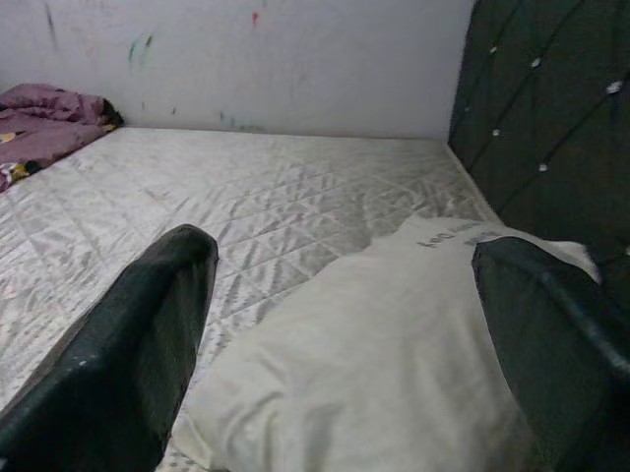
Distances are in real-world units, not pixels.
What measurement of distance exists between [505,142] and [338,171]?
1.531ft

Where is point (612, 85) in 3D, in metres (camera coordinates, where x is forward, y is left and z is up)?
(0.605, -0.443, 0.220)

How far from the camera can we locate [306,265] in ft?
2.652

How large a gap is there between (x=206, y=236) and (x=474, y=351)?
15.55 inches

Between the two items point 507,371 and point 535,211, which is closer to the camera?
point 507,371

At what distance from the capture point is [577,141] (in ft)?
2.246

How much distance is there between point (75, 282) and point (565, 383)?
2.747ft

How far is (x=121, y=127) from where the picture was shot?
1559mm

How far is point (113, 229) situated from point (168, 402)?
3.074ft

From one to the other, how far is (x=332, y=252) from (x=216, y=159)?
62.6 cm

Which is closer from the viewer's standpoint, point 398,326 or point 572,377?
point 572,377

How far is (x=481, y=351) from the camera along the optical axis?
1.383 ft

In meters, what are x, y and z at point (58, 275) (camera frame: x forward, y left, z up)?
(0.759, 0.493, -0.084)

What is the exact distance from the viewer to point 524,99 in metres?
0.878

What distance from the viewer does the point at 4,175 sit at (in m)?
1.100

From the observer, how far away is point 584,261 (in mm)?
620

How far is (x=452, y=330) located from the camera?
1.427 feet

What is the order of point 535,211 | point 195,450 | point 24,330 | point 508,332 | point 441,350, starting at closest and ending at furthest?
point 508,332, point 441,350, point 195,450, point 24,330, point 535,211

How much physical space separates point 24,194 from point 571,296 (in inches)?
50.82

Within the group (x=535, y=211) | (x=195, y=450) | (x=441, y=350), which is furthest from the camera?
(x=535, y=211)

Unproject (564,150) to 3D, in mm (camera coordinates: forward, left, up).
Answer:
(720, -443, 145)

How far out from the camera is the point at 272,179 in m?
1.159

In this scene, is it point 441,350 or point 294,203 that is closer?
point 441,350
